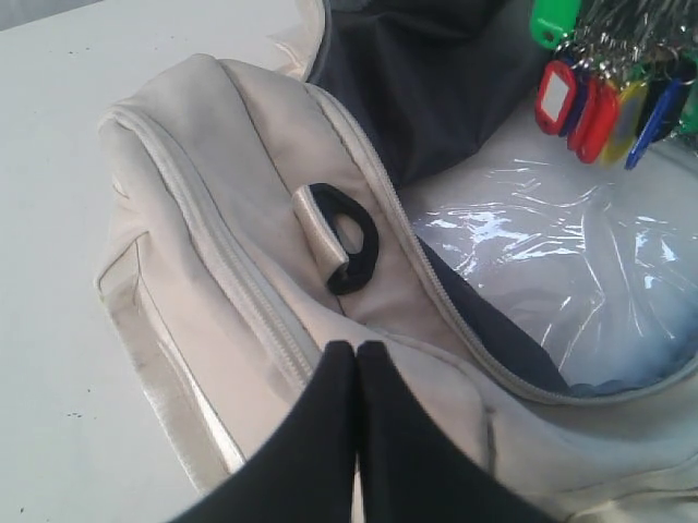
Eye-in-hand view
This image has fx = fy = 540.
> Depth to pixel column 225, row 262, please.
~179 millimeters.
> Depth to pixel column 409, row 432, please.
~80 millimeters.
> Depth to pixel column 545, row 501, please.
~170 millimeters.
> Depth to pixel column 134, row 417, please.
~339 millimeters.
